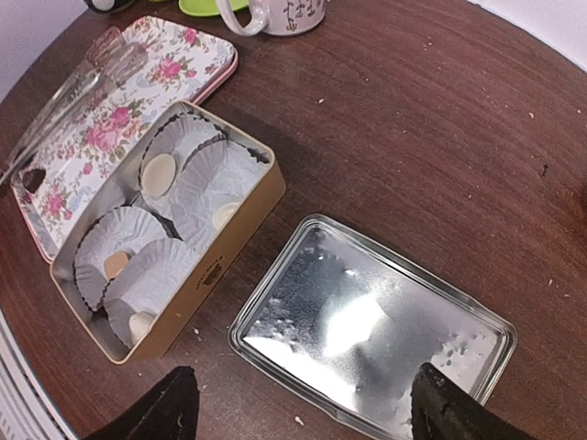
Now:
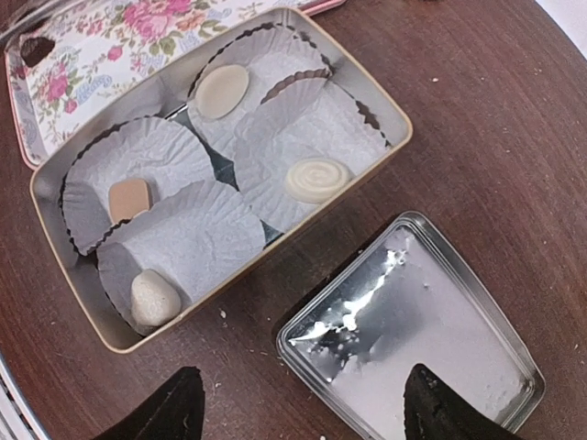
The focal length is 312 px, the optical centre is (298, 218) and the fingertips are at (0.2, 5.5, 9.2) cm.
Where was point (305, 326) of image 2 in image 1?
[253, 325]
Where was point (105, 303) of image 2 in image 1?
[116, 342]
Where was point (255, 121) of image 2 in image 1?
[180, 189]
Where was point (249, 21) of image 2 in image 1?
[159, 120]
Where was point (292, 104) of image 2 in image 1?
[203, 168]
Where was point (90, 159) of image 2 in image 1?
[86, 247]
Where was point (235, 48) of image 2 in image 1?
[157, 142]
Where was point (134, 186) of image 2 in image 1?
[118, 257]
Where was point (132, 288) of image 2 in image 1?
[129, 325]
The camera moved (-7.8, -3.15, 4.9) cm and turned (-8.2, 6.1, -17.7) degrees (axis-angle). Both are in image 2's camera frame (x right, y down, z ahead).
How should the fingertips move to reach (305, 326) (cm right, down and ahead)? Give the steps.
Same point in image 1: (253, 325)
Lens distortion: small
Corrected for the turn = (253, 325) rotated by (8.2, -6.1, 17.7) degrees = (197, 256)
Shift in x = 197 - 305 = -108 px
Pixels from centre = 197 - 298 = -101 px
Depth = (focal length × move right - pixels from centre × move ahead) / shift = (312 × (-7.8) - (-101) × 4.9) / (-108) = (-2433.6 - (-494.9)) / (-108) = -1938.7 / (-108) = 18.0 cm
Right of the camera ≈ 0.5 cm
Down from the camera ≈ 6.5 cm
From the fingertips = (right, down, depth) - fingertips = (0.5, 6.5, 18.0) - (0.2, 5.5, 9.2) = (0.3, 1.0, 8.8) cm
If I closed now, would that point be between the fingertips? no
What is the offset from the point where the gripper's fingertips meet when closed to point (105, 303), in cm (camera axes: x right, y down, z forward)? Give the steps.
Same point in image 1: (116, 342)
Lens distortion: large, but it mostly cancels out here
Corrected for the turn = (116, 342) rotated by (8.2, -6.1, 17.7) degrees = (52, 233)
Shift in y = 233 - 303 = -70 px
Pixels from centre = 233 - 218 = 15 px
Depth = (focal length × move down - pixels from centre × move ahead) / shift = (312 × (-3.15) - 15 × 4.9) / (-70) = (-982.8 - 73.5) / (-70) = -1056.3 / (-70) = 15.1 cm
Right of the camera ≈ -11.0 cm
Down from the camera ≈ 4.9 cm
From the fingertips = (right, down, depth) - fingertips = (-11.0, 4.9, 15.1) - (0.2, 5.5, 9.2) = (-11.2, -0.6, 5.9) cm
If I closed now, would that point be between the fingertips? no
